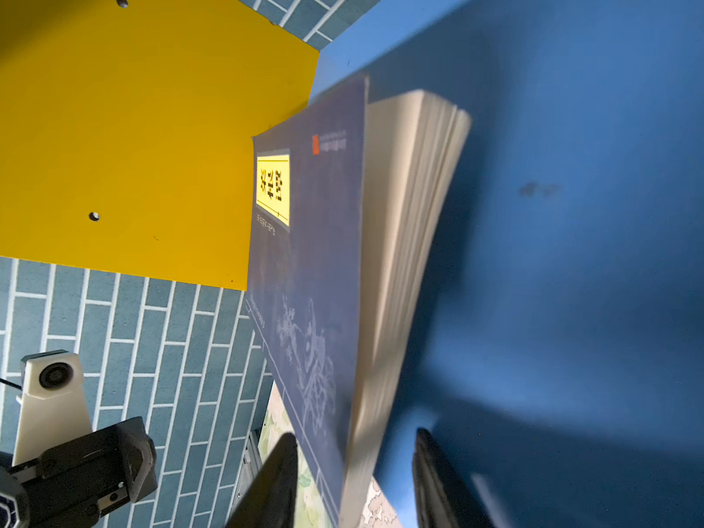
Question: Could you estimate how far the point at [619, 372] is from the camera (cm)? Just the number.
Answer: 6.2

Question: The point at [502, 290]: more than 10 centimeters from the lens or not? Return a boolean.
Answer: false

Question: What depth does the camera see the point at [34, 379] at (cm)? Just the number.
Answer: 22.4

